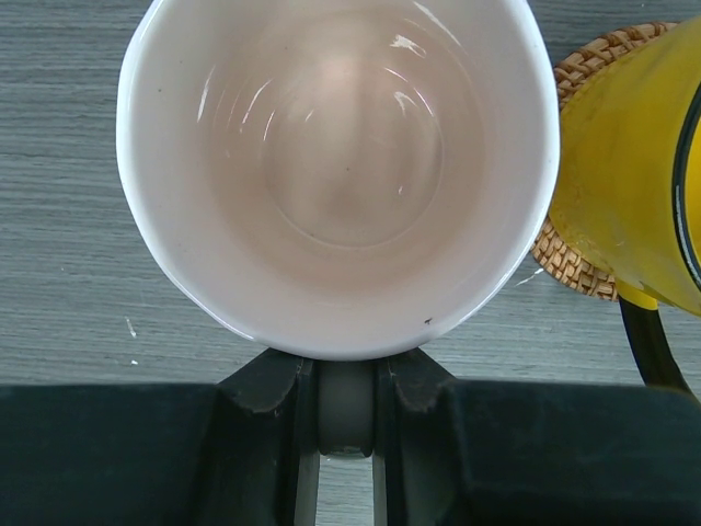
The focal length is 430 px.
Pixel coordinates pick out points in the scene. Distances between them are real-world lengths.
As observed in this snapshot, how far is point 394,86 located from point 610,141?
0.064m

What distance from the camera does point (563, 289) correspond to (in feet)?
0.606

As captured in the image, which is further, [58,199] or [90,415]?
[58,199]

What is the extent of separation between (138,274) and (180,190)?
10.9 cm

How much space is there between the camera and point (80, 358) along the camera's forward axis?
0.203 m

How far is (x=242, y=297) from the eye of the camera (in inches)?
3.92

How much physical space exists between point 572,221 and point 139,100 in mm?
133

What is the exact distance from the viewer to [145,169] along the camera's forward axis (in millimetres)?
91

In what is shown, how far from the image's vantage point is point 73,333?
20.0cm

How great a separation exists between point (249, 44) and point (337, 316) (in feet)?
0.238

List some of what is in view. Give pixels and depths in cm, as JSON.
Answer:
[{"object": "pink cup", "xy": [334, 164], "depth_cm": 14.2}]

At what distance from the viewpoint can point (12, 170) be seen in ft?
0.608

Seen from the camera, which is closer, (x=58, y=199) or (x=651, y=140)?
(x=651, y=140)

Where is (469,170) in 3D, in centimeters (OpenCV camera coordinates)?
(3.2, -2.6, 11.7)

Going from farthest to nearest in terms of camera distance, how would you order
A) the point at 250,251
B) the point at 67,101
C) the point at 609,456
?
the point at 67,101, the point at 250,251, the point at 609,456

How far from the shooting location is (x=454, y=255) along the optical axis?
0.346ft

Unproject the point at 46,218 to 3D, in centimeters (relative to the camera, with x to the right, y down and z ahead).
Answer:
(-13.6, -2.1, 18.9)

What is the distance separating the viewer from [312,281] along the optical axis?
11.8cm
